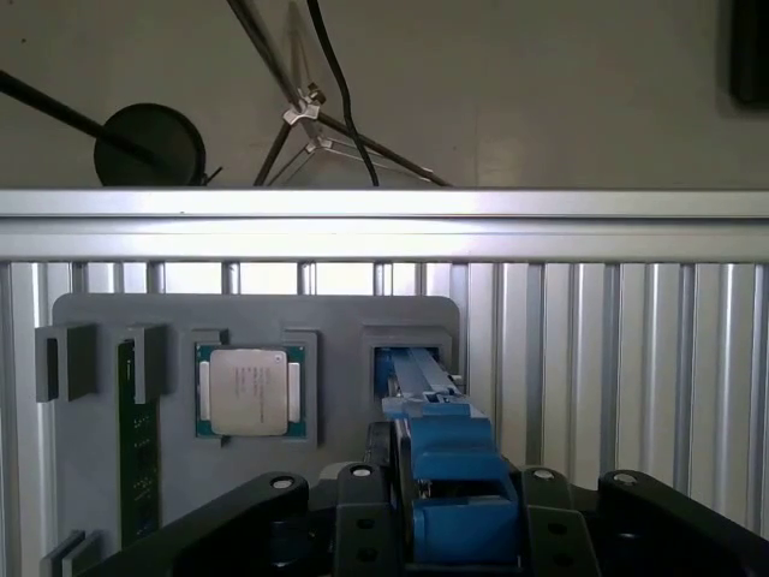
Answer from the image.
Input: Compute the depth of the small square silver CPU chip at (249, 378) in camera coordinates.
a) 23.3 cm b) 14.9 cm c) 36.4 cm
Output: a
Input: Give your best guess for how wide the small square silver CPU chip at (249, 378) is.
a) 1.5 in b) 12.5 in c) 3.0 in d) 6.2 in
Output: a
